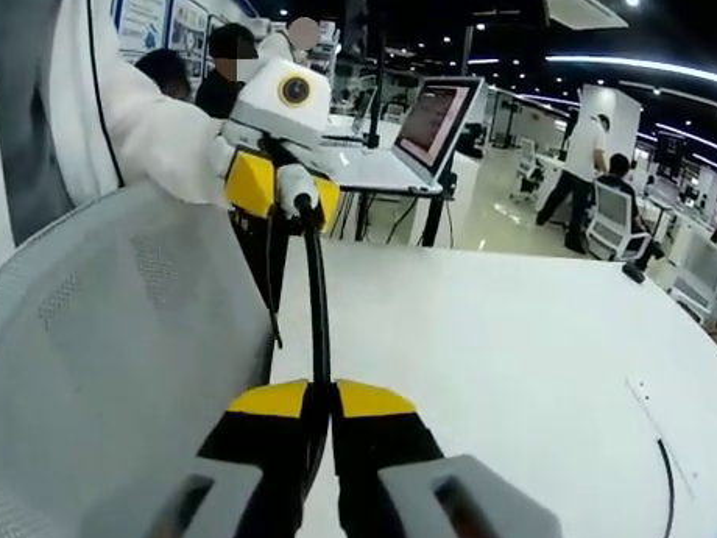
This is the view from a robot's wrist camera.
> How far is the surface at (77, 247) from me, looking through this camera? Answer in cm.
Depth: 16.7 cm.
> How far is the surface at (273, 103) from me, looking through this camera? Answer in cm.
Depth: 22.1 cm.
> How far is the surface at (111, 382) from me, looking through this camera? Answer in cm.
Depth: 17.9 cm.
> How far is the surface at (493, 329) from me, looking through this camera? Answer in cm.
Depth: 50.9 cm.
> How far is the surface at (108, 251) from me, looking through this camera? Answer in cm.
Depth: 19.9 cm.
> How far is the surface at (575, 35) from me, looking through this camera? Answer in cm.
Depth: 287.4 cm.
